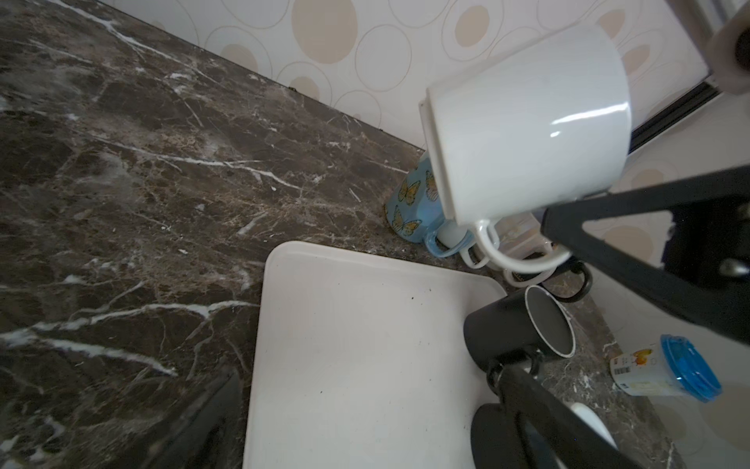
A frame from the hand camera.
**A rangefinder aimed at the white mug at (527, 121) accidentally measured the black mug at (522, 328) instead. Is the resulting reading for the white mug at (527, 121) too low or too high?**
Too high.

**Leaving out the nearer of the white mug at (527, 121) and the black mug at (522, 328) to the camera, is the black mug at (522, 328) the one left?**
Yes.

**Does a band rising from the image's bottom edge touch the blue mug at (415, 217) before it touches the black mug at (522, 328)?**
No.

